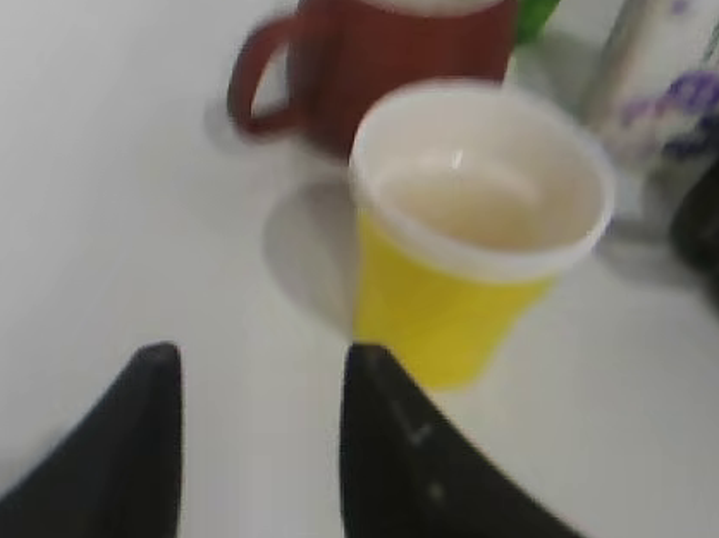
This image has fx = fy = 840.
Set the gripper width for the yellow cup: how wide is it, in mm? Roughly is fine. 66 millimetres
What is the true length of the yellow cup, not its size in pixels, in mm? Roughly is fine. 93 millimetres
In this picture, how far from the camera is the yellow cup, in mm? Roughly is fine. 233 millimetres
